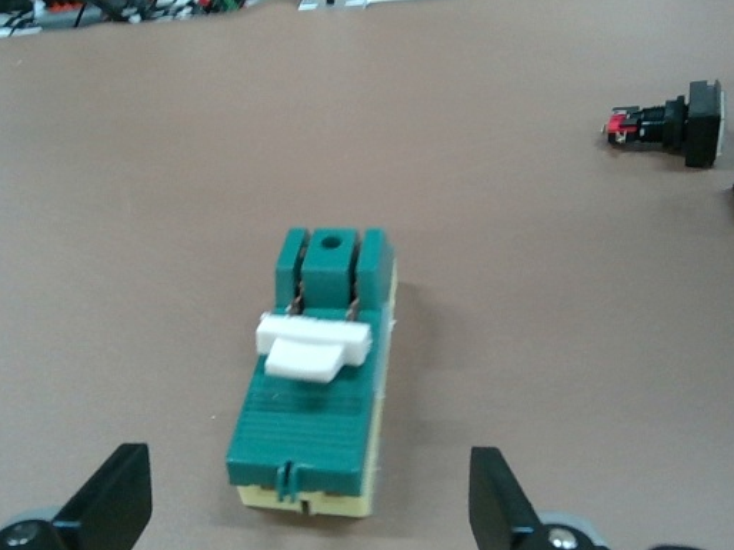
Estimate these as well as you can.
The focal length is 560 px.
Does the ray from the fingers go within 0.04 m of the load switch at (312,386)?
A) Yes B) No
A
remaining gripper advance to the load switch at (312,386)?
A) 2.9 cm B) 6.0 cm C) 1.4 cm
A
